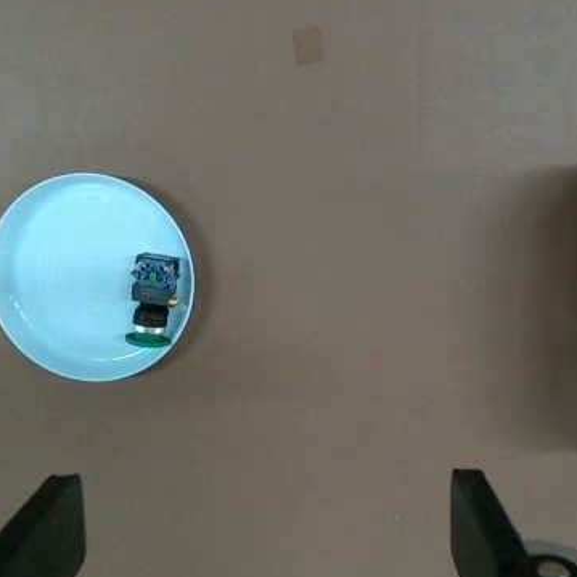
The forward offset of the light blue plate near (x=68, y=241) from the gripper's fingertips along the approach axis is 39.2 centimetres.
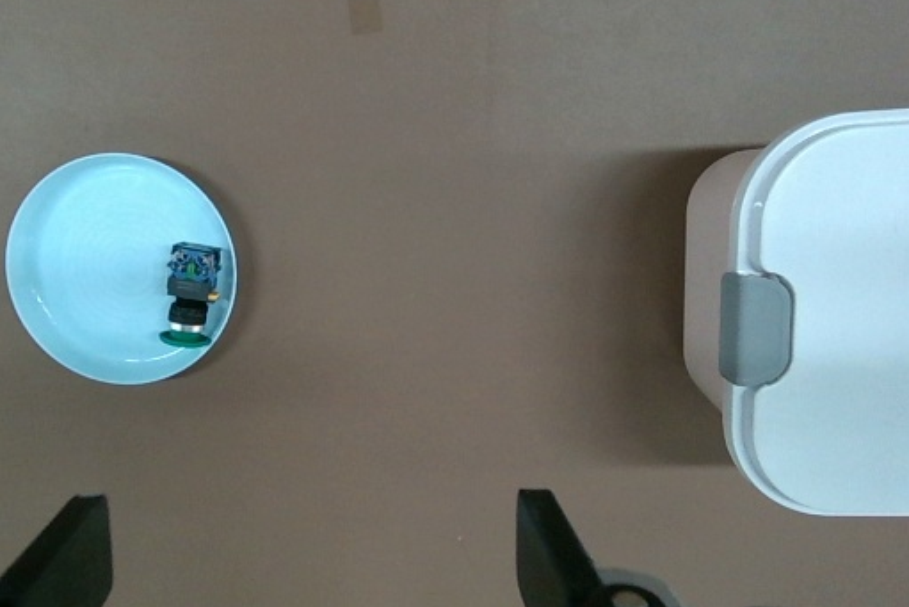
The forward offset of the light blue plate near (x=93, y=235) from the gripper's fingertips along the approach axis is 39.1 centimetres.
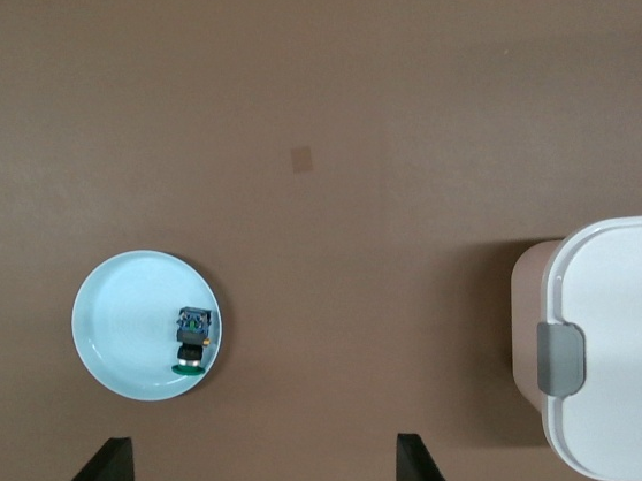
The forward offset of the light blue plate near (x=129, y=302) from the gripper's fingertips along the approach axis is 38.8 centimetres.
